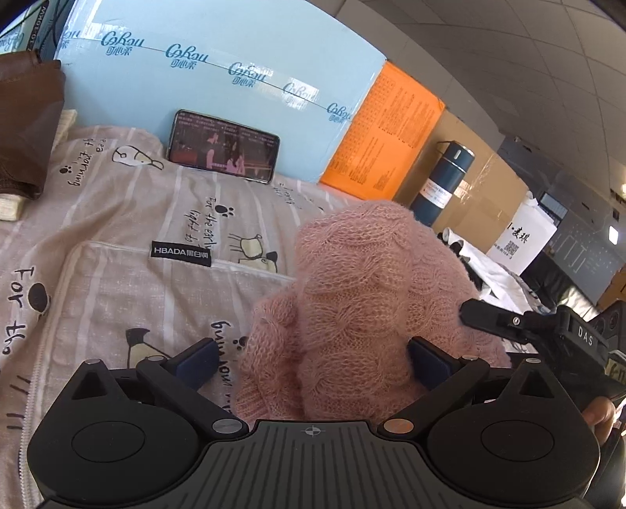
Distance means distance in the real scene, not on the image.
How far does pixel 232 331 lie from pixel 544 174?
21.823ft

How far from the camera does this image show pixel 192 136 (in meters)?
0.34

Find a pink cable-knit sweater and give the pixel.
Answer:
(359, 305)

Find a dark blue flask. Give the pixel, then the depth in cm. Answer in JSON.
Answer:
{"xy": [441, 184], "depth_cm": 51.0}

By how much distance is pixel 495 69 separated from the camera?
248.8cm

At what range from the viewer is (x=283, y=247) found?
0.28m

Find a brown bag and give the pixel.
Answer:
(28, 126)

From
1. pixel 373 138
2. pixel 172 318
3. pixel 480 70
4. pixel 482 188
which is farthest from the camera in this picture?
pixel 480 70

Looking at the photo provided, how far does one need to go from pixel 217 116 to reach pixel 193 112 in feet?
0.12

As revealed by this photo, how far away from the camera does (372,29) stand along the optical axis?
10.003ft

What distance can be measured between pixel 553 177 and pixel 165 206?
666.5 centimetres

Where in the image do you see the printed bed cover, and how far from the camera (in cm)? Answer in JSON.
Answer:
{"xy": [118, 242], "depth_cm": 17.1}

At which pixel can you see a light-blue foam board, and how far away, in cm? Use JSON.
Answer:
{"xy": [220, 58], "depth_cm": 29.5}

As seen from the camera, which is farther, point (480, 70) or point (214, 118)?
point (480, 70)

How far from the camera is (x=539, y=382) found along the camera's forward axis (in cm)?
7.0

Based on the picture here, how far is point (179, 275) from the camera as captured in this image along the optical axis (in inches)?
7.07

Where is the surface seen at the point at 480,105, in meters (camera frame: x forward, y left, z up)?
(4.033, -2.993, 2.958)

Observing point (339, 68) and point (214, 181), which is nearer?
point (214, 181)

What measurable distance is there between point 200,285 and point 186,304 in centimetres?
2.2

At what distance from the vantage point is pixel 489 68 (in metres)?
2.57

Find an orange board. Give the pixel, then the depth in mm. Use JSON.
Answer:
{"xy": [379, 138], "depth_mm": 566}

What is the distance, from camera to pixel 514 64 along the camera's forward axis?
2077 mm

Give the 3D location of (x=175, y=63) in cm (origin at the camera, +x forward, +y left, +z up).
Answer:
(26.7, 17.3, 25.7)
